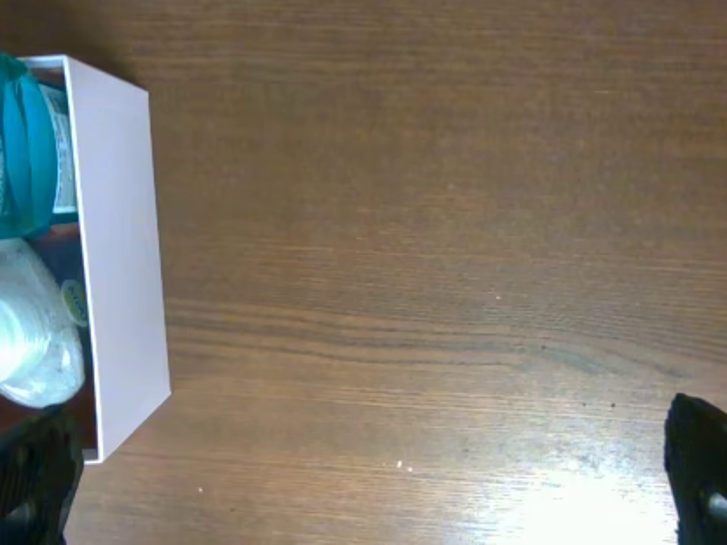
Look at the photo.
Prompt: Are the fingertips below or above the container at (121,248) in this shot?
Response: below

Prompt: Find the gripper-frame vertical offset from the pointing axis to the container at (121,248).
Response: 61 mm down

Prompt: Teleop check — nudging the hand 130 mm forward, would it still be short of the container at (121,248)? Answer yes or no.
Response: yes

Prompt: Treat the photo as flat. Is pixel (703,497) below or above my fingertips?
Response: below

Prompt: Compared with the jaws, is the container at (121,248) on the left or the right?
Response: left

